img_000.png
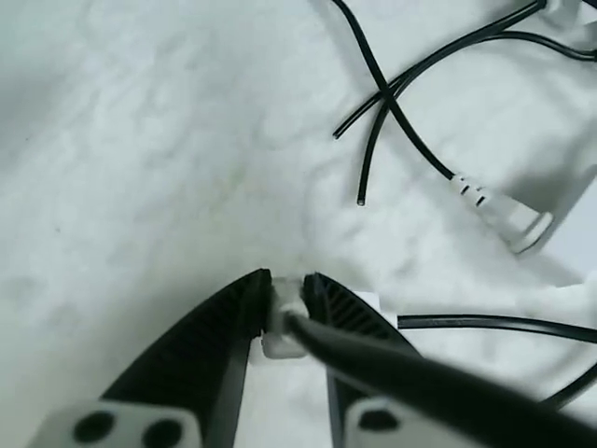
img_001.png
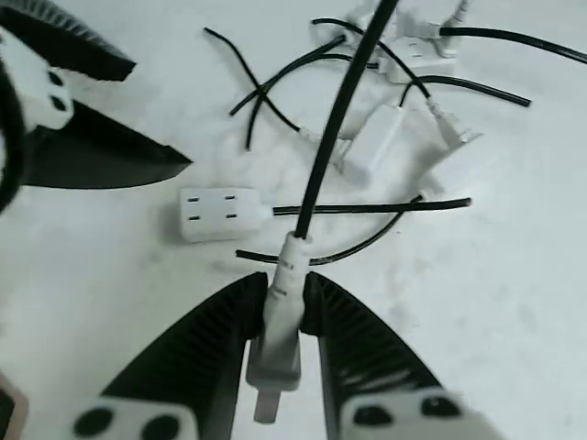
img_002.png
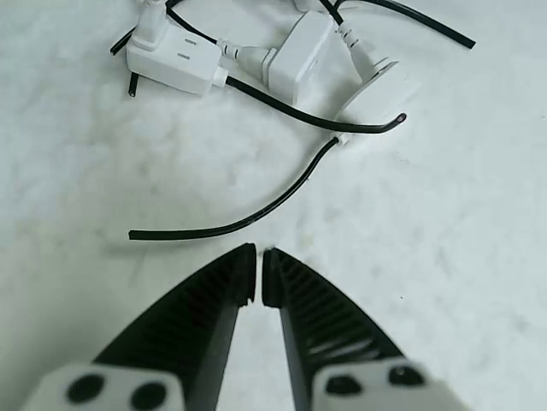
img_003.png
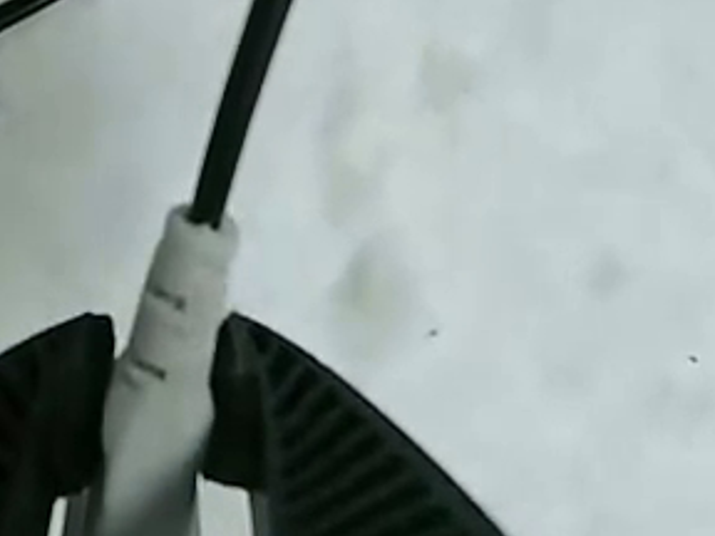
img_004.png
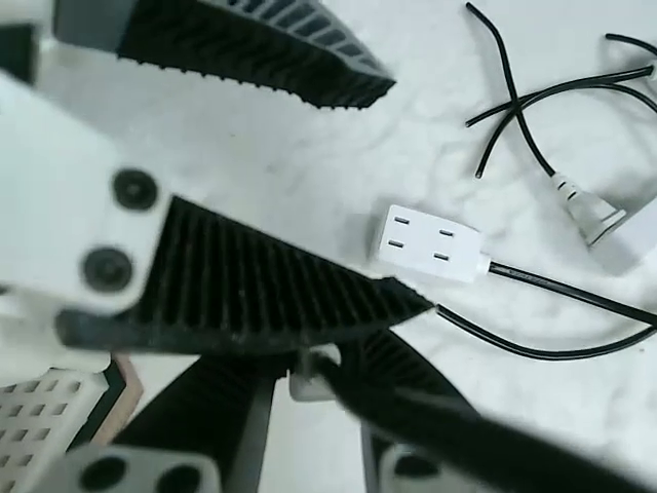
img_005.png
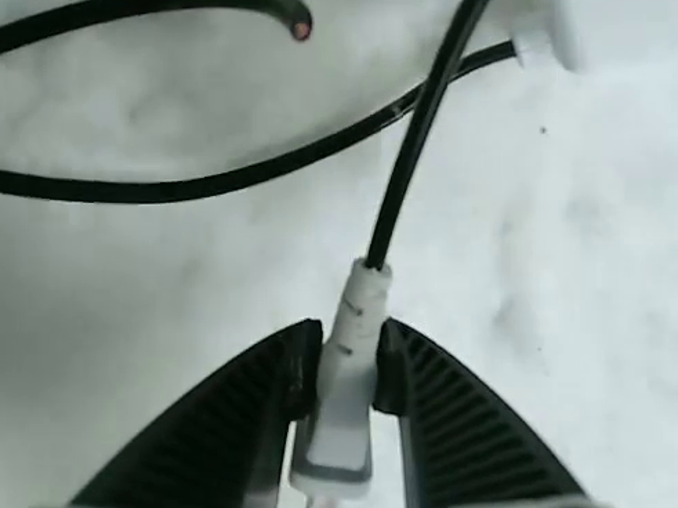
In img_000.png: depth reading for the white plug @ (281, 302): 12.5 cm.
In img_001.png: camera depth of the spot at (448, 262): 25.8 cm.
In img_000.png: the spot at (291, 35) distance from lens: 20.1 cm.
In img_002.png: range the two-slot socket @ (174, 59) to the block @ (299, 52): 7.0 cm.
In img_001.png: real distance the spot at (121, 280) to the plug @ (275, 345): 15.6 cm.
